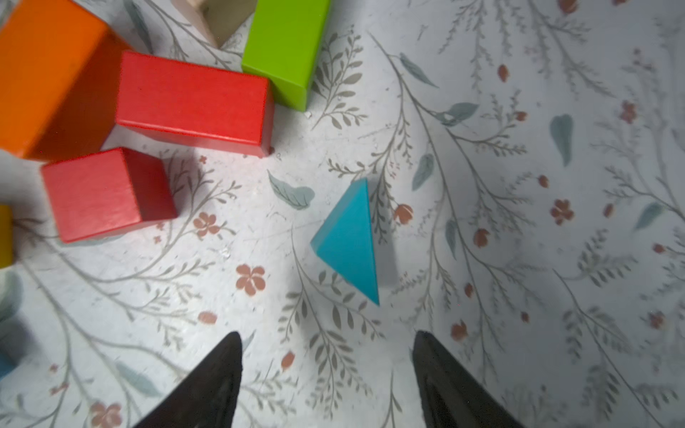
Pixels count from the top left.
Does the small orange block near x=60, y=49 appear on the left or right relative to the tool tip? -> left
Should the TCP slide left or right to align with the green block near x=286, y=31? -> left
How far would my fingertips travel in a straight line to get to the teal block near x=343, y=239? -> 4.0 cm
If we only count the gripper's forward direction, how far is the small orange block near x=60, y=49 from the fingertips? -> 4.7 cm
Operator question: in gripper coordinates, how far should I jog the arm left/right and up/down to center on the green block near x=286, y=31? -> left: 2.1 cm, then up: 10.6 cm
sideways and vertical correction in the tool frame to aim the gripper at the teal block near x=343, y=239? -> right: 0.5 cm, then up: 2.9 cm
